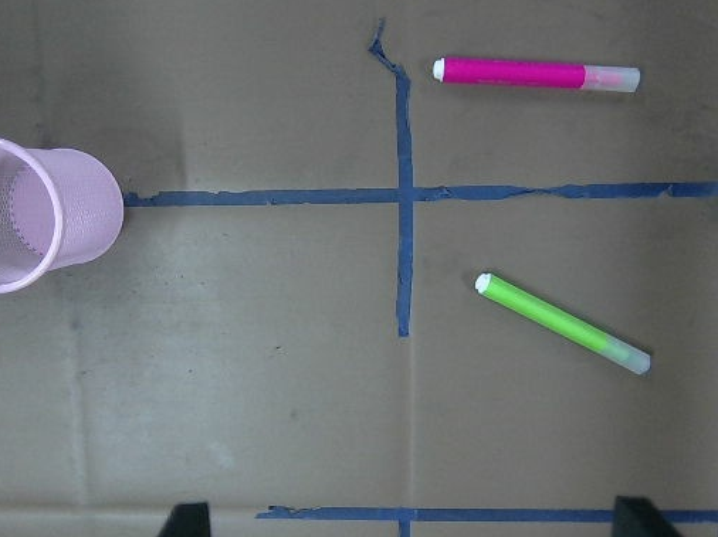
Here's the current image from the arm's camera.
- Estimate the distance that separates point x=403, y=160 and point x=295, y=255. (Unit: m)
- Around 0.101 metres.
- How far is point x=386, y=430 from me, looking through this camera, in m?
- Around 0.483 metres.
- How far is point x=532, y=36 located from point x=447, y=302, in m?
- Around 0.189 metres.
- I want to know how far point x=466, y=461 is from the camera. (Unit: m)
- Around 0.484 metres.
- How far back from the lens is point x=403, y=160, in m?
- Around 0.454 metres.
